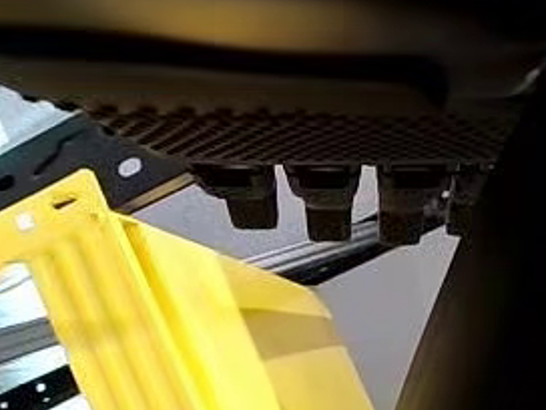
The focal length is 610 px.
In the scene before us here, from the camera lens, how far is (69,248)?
282 millimetres

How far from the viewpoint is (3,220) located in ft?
0.994

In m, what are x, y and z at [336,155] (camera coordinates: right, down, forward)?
(0.008, -0.006, 0.072)

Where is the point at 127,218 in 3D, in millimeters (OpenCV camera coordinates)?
(-62, 7, 284)

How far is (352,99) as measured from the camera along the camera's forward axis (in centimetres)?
5.4

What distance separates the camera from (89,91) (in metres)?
0.059

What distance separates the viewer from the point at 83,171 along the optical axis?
11.46 inches

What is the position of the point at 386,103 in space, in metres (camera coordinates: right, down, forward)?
(0.010, -0.009, 0.054)

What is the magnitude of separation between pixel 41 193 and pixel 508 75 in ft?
0.908

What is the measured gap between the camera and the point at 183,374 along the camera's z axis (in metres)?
0.249

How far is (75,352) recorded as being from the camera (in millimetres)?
264

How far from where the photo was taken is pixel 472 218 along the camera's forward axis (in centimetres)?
5.9

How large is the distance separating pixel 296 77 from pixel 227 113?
12 mm

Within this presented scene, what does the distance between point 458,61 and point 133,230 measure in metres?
0.248

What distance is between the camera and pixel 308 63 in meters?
0.050

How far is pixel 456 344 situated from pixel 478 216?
0.041 feet

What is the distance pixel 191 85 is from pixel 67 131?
0.263 meters
